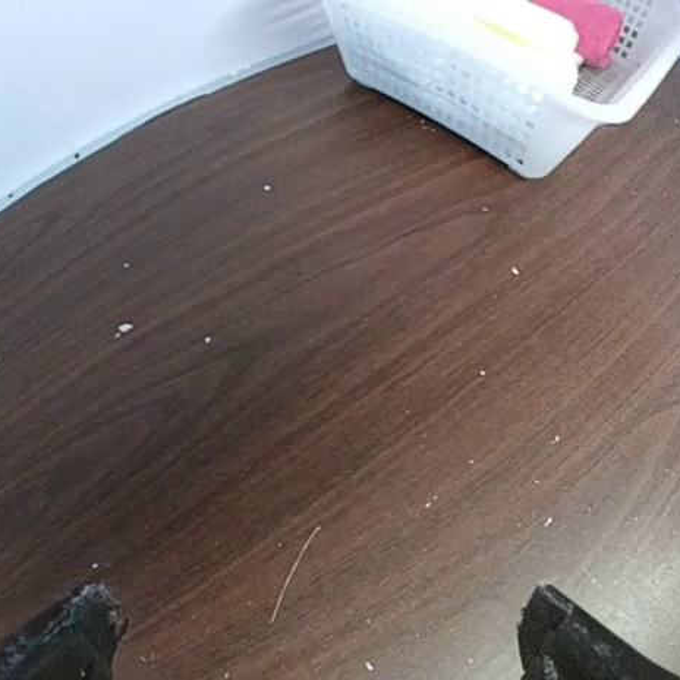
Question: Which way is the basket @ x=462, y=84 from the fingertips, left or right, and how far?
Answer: 10.3 centimeters to the right

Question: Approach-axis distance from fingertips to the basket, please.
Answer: 28.9 centimeters

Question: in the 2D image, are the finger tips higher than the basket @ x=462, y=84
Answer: no

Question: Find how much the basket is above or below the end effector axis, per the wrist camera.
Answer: 14.5 centimeters up

